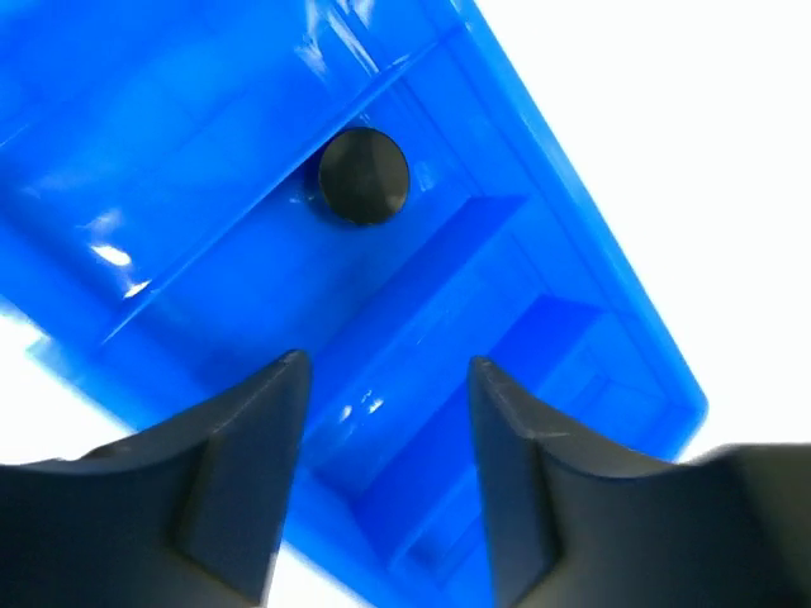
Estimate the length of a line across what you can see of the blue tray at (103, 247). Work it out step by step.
True size ≈ 26.2 cm
Edges: (13, 304), (650, 304)
Size in pixels = 650 − 13 = 637 px
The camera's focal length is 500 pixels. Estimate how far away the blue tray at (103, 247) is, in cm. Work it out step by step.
Depth = focal length × true size / size in pixels = 500 × 26.2 / 637 = 20.6 cm
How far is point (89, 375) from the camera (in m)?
0.15
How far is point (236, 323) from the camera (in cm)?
24.5
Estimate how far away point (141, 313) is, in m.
0.22
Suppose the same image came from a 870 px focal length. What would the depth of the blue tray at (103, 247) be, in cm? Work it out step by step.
Depth = focal length × true size / size in pixels = 870 × 26.2 / 637 = 35.8 cm
